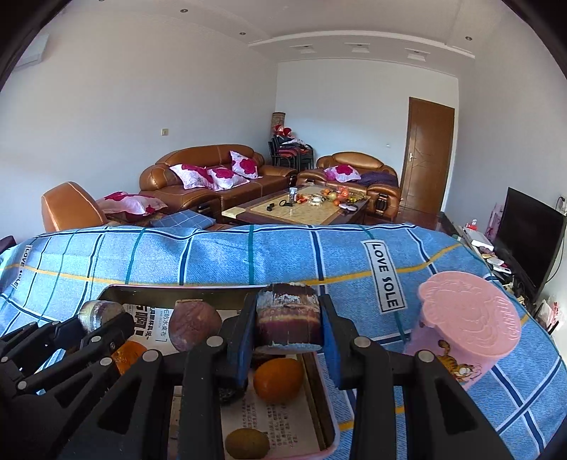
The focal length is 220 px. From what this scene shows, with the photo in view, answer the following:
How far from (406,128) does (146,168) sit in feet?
13.414

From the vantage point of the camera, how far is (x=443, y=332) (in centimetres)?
10.5

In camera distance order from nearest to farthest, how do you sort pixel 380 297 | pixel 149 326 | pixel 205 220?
pixel 149 326 → pixel 380 297 → pixel 205 220

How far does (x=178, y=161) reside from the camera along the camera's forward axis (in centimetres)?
216.4

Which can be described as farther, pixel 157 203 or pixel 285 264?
pixel 157 203

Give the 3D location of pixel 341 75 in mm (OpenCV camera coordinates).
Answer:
(1047, -3196, 3127)

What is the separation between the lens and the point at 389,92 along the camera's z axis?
2.910 meters

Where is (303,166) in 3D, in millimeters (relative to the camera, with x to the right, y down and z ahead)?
(321, -1382, 3723)

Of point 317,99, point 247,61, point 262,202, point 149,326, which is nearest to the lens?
point 149,326

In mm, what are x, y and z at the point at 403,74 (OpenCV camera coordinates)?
(2145, -3086, 2627)

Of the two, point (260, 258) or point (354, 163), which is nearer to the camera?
point (260, 258)

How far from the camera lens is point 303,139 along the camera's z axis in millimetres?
3913

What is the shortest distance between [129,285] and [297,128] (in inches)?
172.81

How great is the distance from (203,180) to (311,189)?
1095 mm

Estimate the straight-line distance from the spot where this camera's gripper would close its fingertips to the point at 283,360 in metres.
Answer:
0.053

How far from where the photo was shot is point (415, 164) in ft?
10.712

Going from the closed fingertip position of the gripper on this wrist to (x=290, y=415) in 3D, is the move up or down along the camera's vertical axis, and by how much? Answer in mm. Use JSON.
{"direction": "down", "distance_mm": 90}

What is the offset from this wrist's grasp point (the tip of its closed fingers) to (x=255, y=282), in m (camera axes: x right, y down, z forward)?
(-0.034, 0.006, 0.106)

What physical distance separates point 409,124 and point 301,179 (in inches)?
90.60

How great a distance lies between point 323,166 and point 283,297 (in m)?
3.715

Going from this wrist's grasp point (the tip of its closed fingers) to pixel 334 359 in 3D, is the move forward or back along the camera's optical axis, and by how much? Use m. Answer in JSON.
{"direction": "back", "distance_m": 0.058}

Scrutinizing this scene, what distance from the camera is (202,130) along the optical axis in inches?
102.42

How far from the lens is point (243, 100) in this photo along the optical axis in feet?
10.102

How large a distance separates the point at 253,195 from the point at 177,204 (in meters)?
0.971

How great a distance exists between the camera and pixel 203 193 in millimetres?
1839

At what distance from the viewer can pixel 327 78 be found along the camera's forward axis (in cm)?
324.7

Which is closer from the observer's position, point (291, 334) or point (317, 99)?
point (291, 334)
